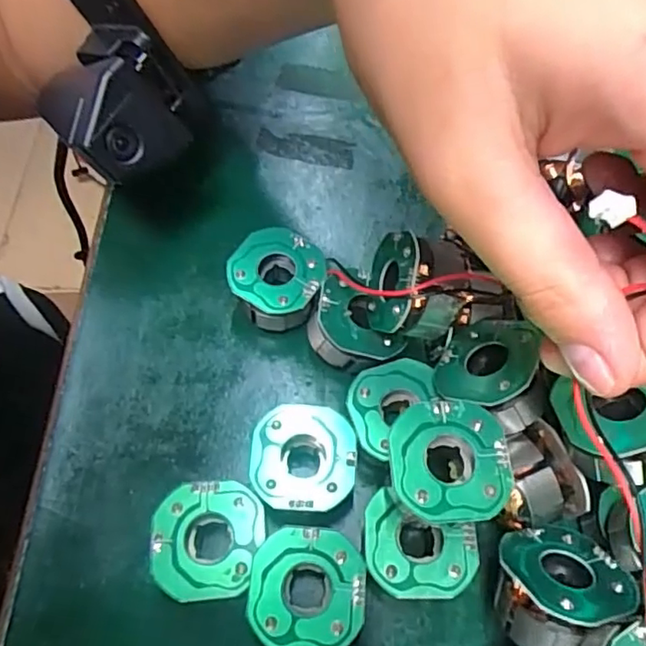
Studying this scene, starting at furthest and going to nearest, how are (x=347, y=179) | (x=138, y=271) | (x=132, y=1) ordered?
(x=347, y=179), (x=138, y=271), (x=132, y=1)

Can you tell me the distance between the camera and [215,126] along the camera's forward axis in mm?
251

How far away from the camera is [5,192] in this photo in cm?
119.0

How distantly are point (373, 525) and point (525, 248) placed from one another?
0.09 m

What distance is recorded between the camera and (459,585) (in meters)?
0.16

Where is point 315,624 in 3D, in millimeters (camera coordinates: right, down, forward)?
(-2, 77, 151)

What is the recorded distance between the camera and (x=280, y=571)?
156 millimetres

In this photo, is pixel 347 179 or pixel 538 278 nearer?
pixel 538 278

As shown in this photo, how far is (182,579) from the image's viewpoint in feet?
0.51

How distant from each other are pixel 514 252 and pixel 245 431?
0.387 ft

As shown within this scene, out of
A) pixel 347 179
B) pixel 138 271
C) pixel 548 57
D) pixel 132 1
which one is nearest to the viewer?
pixel 548 57

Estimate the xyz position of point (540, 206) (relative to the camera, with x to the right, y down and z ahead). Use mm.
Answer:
(37, -20, 102)

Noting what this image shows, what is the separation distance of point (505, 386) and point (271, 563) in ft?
0.26

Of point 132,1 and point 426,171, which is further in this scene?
point 132,1

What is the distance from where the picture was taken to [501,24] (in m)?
0.09

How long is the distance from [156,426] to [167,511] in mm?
39

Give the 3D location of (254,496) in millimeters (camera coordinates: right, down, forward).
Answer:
(-19, 48, 165)

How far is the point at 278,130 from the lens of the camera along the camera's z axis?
25.2cm

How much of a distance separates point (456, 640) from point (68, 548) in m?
0.12

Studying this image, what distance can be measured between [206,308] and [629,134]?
0.15 m

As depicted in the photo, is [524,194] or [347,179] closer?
[524,194]

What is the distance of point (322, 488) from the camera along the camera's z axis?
16.7 centimetres

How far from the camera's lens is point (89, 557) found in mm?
176
